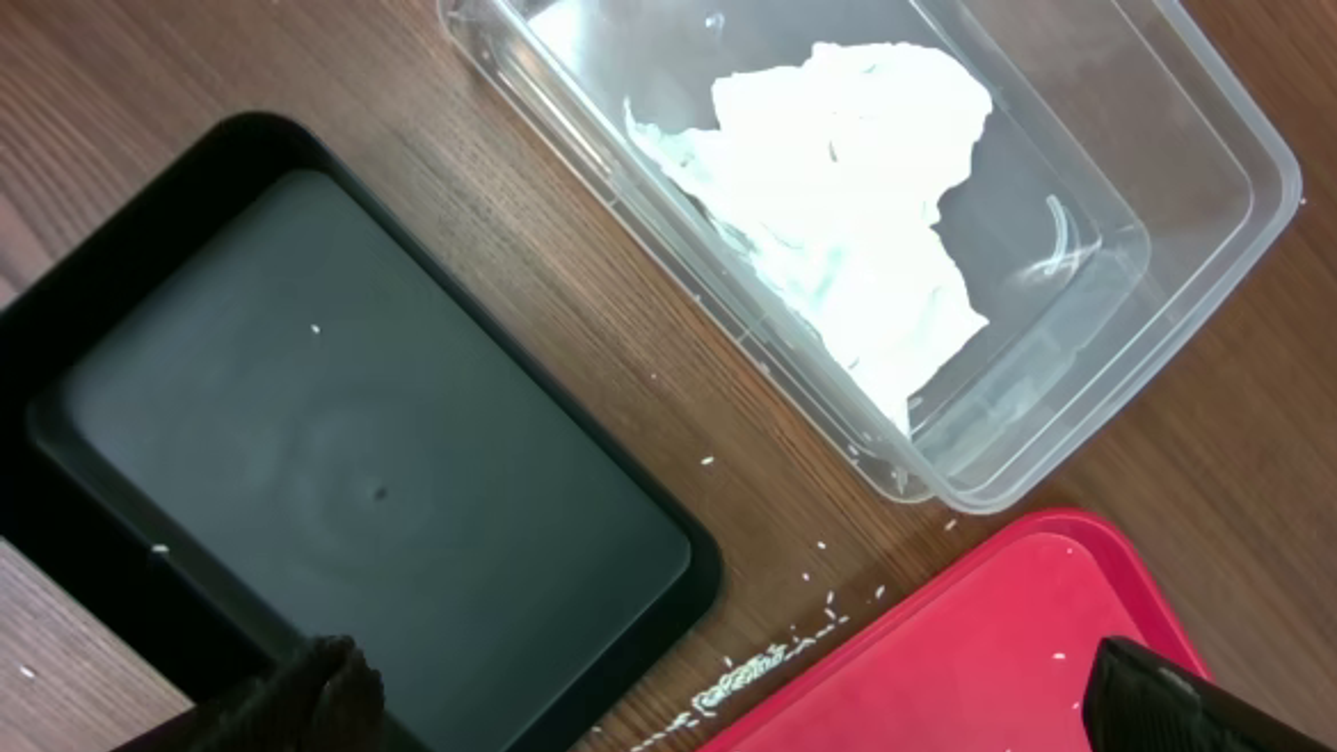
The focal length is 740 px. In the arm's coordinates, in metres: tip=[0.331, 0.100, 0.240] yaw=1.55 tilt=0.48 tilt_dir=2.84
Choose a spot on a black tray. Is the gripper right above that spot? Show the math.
Black tray: pixel (302, 465)
Where the gripper would land: (655, 488)
Offset right in the image ≈ -0.152 m
Offset up in the image ≈ 0.011 m
Image right, in the arm's axes = (cos(yaw), sin(yaw)) = (cos(1.55), sin(1.55)) = (0.021, 1.000)
Image up, in the arm's axes = (-sin(yaw), cos(yaw)) = (-1.000, 0.021)
Move = offset right × image right + offset up × image up = -0.152 × (0.021, 1.000) + 0.011 × (-1.000, 0.021) = (-0.014, -0.152) m
Goal = tip + move = (0.331, 0.100) + (-0.014, -0.152) = (0.317, -0.052) m
Length of the move = √((-0.014)² + (-0.152)²) = 0.153 m
Lined up (within 0.02 m)? 0.153 ≥ 0.02, so no
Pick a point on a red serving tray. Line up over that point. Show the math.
Red serving tray: pixel (922, 730)
Where the gripper would land: (655, 488)
Offset right in the image ≈ 0.131 m
Offset up in the image ≈ -0.120 m
Image right, in the arm's axes = (cos(yaw), sin(yaw)) = (cos(1.55), sin(1.55)) = (0.021, 1.000)
Image up, in the arm's axes = (-sin(yaw), cos(yaw)) = (-1.000, 0.021)
Move = offset right × image right + offset up × image up = 0.131 × (0.021, 1.000) + (-0.120) × (-1.000, 0.021) = (0.123, 0.128) m
Goal = tip + move = (0.331, 0.100) + (0.123, 0.128) = (0.454, 0.228) m
Length of the move = √(0.123² + 0.128²) = 0.178 m
Already lined up (within 0.02 m)? 0.178 ≥ 0.02, so no
